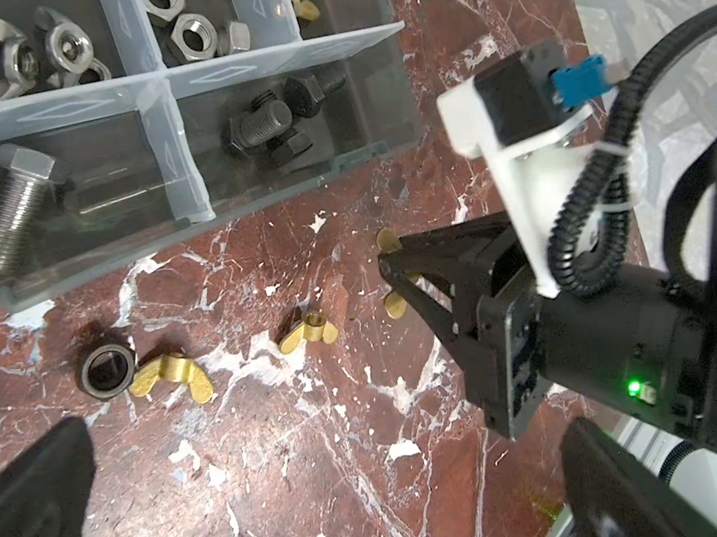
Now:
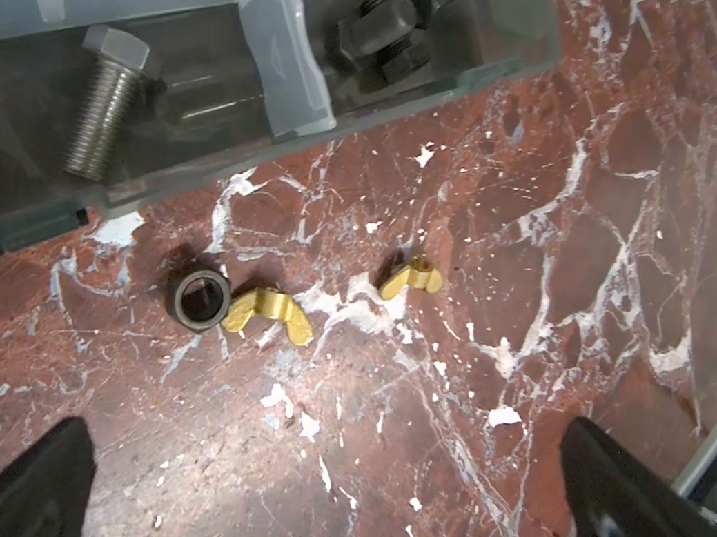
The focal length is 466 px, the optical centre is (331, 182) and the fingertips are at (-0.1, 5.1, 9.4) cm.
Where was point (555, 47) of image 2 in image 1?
[419, 129]
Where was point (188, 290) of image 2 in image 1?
[95, 363]
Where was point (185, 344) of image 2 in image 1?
[95, 411]
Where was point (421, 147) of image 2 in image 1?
[314, 215]
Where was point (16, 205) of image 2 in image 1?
out of view
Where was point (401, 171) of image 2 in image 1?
[297, 238]
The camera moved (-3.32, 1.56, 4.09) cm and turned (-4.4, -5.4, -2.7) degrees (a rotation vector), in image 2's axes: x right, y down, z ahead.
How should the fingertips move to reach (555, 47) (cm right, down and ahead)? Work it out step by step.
Match in image 1: (419, 129)
Lens distortion: small
Without the rotation = (419, 129) rotated by (4.4, 5.4, 2.7) degrees = (470, 96)
Parallax in x = 470 - 555 = -85 px
Pixels from centre = 470 - 331 = 139 px
Depth = (focal length · move right - pixels from centre · move ahead) / parallax = (466 · (-3.32) - 139 · 4.09) / (-85) = (-1547.12 - 568.51) / (-85) = -2115.63 / (-85) = 24.9 cm
Right of the camera ≈ 12.0 cm
Down from the camera ≈ -6.8 cm
From the fingertips = (right, down, depth) - fingertips = (12.0, -6.8, 24.9) - (-0.1, 5.1, 9.4) = (12.1, -11.9, 15.5) cm
Between the fingers? no
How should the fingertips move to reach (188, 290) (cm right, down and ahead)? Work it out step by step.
Match in image 1: (95, 363)
Lens distortion: small
Without the rotation = (95, 363) rotated by (4.4, 5.4, 2.7) degrees = (146, 307)
Parallax in x = 146 - 188 = -42 px
Pixels from centre = 146 - 331 = -185 px
Depth = (focal length · move right - pixels from centre · move ahead) / parallax = (466 · (-3.32) - (-185) · 4.09) / (-42) = (-1547.12 - (-756.65)) / (-42) = -790.47 / (-42) = 18.8 cm
Right of the camera ≈ -5.8 cm
Down from the camera ≈ 4.1 cm
From the fingertips = (right, down, depth) - fingertips = (-5.8, 4.1, 18.8) - (-0.1, 5.1, 9.4) = (-5.7, -1.0, 9.4) cm
Between the fingers? no
